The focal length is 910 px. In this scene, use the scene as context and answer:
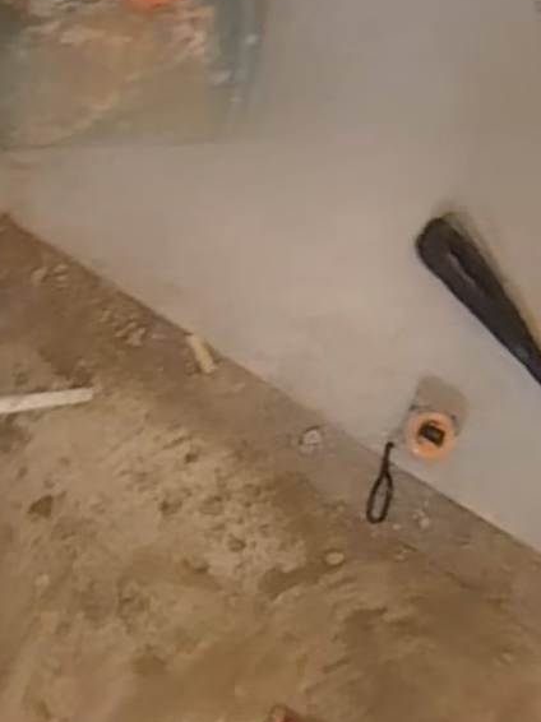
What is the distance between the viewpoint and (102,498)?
130.6 centimetres

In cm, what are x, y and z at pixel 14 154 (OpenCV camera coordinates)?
(-39.5, -31.9, 139.1)

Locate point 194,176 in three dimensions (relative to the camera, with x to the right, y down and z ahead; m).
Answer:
(-0.119, -0.290, 1.411)

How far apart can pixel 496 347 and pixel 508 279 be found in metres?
0.11

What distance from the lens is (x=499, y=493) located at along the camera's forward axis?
1285 mm

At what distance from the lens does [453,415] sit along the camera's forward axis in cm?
130.5

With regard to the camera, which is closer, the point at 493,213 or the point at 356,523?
the point at 356,523

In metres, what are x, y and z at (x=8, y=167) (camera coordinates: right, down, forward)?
(-0.403, -0.298, 1.386)

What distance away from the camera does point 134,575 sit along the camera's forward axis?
1.27 meters

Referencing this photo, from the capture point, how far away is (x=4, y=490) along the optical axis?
51.24 inches

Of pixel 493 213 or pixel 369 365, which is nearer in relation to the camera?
pixel 369 365

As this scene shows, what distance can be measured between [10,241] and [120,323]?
0.698ft

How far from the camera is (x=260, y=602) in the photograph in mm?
1252

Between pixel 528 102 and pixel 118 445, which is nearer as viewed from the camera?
pixel 118 445

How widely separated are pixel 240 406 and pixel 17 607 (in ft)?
1.33

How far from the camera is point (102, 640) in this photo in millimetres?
1247

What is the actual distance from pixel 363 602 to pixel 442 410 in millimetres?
288

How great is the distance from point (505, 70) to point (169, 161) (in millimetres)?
564

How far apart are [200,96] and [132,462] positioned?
578mm

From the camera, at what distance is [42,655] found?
124.5 centimetres

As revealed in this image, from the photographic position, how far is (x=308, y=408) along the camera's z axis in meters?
1.29
